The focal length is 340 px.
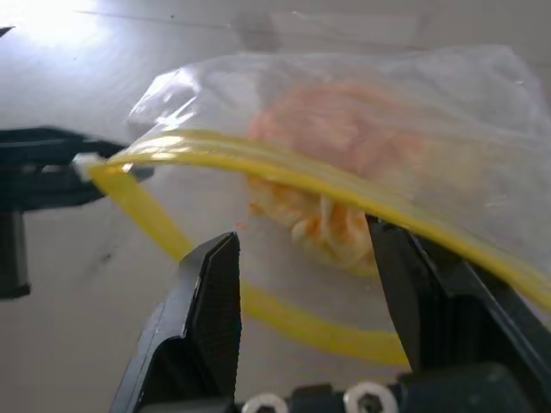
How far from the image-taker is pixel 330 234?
0.416 ft

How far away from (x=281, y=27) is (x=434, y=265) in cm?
25.7

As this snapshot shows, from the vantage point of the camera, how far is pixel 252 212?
6.93 inches

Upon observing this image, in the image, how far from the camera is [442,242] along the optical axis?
70 millimetres

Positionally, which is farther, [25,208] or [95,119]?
[95,119]

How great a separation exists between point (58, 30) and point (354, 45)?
42.2 centimetres

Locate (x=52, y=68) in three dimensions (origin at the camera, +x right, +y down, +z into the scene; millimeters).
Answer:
(-252, -156, 378)

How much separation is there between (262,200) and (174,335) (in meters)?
0.096

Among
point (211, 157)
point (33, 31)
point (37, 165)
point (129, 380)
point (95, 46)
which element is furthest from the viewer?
point (33, 31)

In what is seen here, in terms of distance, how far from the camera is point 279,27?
0.270 meters

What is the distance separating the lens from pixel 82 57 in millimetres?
371

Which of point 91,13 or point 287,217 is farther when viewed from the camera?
point 91,13

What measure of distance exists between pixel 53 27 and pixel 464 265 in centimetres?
57.7

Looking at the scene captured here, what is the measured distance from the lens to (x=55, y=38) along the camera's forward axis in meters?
0.428

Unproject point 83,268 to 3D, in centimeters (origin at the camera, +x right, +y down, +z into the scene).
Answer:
(-11.1, 3.7, 19.5)

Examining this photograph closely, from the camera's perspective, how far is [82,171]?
132mm

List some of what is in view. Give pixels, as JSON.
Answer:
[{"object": "orange snack", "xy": [341, 154]}]

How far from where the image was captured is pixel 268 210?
151 mm
